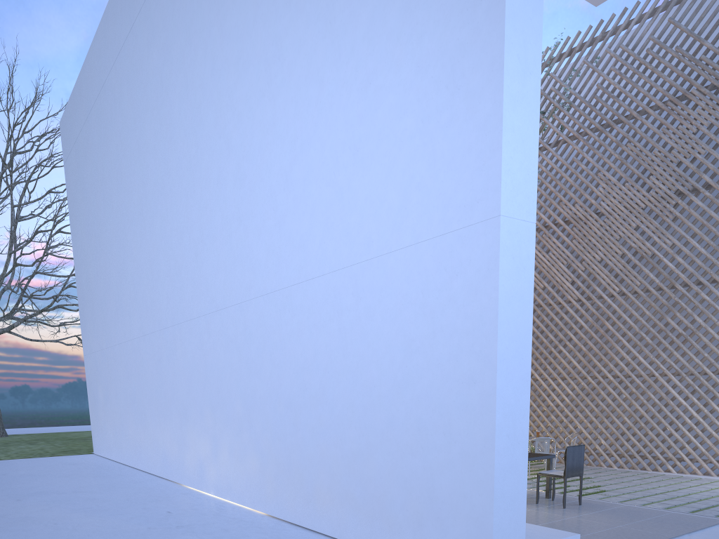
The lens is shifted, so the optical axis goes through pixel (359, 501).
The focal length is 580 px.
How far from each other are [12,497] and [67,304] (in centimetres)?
954

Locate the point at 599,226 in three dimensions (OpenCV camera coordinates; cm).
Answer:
(232, -266, 558)

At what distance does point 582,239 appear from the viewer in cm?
579

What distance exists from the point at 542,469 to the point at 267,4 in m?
4.22

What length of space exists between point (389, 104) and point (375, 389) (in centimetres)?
117

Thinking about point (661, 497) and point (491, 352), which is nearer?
point (491, 352)

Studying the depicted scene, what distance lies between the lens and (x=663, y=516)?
11.6 ft

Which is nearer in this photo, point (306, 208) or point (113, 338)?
point (306, 208)

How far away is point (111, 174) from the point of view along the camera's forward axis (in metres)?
5.88

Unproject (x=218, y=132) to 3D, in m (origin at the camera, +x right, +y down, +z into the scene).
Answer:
(-0.91, -2.40, 3.75)

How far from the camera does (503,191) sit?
2004 mm

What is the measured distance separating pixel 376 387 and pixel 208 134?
2.52m

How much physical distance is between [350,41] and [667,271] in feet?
16.6

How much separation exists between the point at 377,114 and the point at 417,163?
0.38 metres

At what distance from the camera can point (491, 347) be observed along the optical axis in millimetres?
2117

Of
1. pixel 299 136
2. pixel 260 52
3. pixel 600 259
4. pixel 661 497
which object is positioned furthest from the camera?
pixel 600 259

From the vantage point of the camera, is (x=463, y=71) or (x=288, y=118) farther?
(x=288, y=118)

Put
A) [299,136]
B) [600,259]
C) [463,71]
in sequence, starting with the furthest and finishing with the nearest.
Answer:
[600,259]
[299,136]
[463,71]

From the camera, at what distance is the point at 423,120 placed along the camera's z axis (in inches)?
88.7

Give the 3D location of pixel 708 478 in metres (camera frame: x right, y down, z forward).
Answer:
(3.05, -0.21, 5.06)

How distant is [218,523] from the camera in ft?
12.0

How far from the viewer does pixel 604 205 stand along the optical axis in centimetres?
552

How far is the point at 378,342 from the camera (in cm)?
266
